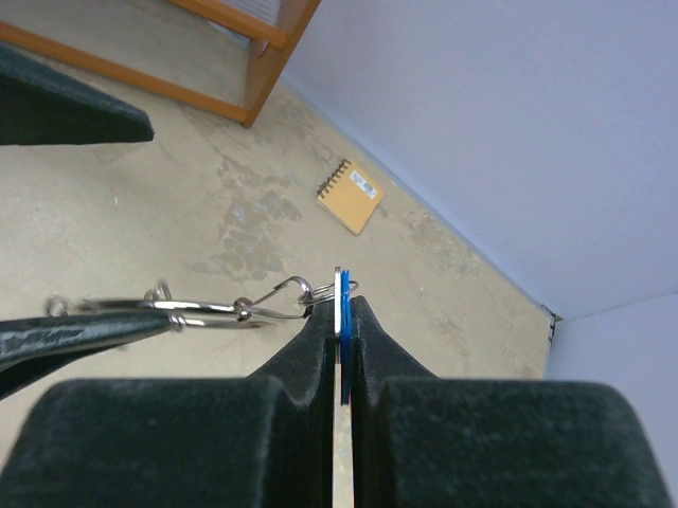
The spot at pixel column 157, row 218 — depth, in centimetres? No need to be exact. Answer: Roughly 47cm
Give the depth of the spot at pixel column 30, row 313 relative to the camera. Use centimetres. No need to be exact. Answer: Roughly 38cm
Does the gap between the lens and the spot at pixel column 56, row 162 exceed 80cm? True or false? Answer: False
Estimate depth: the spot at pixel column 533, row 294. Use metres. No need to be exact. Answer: Roughly 0.79m
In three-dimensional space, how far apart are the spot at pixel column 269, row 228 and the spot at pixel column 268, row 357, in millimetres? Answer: Roughly 167mm
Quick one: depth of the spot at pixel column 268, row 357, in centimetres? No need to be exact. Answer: Roughly 48cm
